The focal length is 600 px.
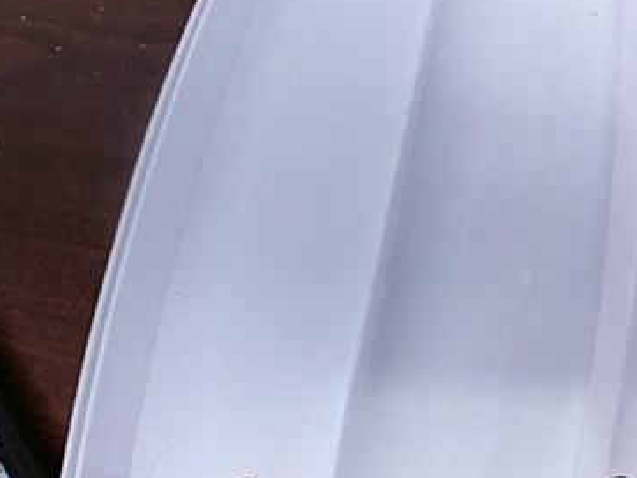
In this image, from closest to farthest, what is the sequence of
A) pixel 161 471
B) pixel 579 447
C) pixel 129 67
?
pixel 579 447 → pixel 161 471 → pixel 129 67

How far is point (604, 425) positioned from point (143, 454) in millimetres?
161

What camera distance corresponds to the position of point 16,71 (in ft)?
0.862

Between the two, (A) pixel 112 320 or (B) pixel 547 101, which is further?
(B) pixel 547 101

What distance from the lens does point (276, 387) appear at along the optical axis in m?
0.208

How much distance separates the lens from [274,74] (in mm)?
235

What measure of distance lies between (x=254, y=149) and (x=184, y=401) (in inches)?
3.86

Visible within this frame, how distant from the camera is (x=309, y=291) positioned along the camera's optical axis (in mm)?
213

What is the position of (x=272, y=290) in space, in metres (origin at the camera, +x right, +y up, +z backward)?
(-0.017, -0.018, -0.216)

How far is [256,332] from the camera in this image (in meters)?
0.213

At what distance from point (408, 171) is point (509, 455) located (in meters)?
0.108

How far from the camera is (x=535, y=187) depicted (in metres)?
0.209

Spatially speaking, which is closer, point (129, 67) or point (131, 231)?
point (131, 231)

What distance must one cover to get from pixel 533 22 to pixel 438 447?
0.560 ft

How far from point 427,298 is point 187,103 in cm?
10.9

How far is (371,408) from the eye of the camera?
0.659 feet

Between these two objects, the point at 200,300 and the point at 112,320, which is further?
the point at 200,300

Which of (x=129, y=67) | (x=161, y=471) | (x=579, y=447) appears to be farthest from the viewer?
(x=129, y=67)

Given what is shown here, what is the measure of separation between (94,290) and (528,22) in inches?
8.15

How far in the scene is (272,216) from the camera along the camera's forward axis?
0.728 ft

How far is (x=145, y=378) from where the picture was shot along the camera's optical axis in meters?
0.214

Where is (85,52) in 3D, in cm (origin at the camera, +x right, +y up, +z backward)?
(-11.1, 8.4, -25.8)

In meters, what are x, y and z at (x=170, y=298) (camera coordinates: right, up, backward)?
(-0.056, -0.023, -0.221)
